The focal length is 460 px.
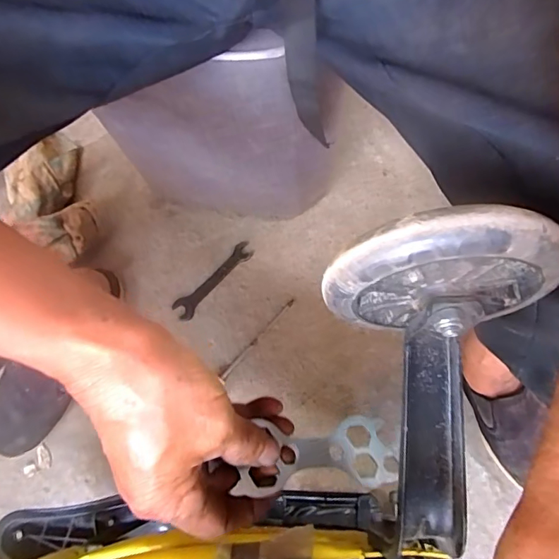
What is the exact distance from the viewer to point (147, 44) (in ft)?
1.133

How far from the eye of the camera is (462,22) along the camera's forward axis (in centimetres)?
25.9

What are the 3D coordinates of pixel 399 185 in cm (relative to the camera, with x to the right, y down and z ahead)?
(18.7, -14.7, 70.8)

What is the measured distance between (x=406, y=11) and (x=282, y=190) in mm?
332

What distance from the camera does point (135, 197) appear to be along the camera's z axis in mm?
745

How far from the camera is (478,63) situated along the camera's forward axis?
0.254m

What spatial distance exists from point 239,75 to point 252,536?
1.212ft

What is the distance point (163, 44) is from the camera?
351 millimetres

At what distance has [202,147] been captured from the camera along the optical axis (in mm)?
534

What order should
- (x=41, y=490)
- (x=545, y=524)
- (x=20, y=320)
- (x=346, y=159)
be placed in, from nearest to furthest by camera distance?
(x=545, y=524), (x=20, y=320), (x=41, y=490), (x=346, y=159)

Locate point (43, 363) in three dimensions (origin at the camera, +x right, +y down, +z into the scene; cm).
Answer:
(-10.3, 3.7, 21.2)

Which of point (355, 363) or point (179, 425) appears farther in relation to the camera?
point (355, 363)

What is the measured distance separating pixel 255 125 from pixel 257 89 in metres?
0.048

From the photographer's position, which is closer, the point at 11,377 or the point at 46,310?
the point at 46,310

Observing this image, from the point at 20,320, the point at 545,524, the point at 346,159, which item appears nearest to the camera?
the point at 545,524

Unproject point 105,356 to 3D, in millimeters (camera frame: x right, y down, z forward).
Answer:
(-77, 34, 213)

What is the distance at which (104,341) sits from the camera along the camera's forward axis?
0.213 metres

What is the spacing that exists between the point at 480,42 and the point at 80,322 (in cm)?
25.5

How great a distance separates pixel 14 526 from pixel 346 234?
52.4cm

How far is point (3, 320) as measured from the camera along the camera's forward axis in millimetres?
202

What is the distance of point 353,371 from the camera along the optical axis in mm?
619

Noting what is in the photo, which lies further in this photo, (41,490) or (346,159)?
(346,159)

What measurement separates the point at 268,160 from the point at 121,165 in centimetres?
34.0
